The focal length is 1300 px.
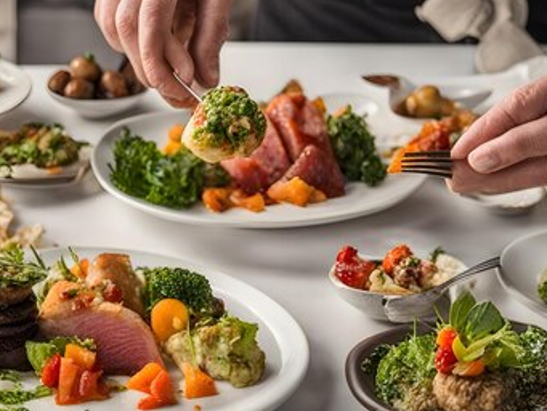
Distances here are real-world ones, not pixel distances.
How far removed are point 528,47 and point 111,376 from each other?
65.7 inches

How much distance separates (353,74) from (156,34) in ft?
3.51

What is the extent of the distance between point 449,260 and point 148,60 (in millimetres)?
645

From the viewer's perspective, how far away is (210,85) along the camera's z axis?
2.49 meters

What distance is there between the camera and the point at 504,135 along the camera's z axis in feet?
6.81

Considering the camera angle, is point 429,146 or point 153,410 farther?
point 429,146

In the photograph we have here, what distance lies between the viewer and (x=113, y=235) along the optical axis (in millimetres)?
2497

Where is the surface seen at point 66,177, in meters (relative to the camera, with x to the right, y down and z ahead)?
(-0.42, -0.06, 2.62)

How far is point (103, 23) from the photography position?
2.48 m

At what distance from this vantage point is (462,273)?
7.26 feet

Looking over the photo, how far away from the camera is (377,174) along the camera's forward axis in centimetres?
265

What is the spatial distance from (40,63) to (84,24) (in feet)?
0.99

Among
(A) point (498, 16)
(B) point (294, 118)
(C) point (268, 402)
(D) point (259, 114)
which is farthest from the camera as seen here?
(A) point (498, 16)

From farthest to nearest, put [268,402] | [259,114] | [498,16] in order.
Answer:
[498,16]
[259,114]
[268,402]

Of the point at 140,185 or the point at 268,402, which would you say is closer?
the point at 268,402

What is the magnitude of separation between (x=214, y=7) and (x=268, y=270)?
0.51 m

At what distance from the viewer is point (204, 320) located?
2.03 metres

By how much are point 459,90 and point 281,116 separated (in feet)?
1.95

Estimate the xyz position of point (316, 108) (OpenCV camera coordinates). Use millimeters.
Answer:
(90, -203, 2738)

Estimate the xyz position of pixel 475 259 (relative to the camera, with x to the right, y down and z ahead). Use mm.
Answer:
(377, 101, 2457)

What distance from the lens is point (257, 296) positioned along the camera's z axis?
7.15ft

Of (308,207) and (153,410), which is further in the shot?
(308,207)

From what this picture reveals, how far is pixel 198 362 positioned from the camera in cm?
196
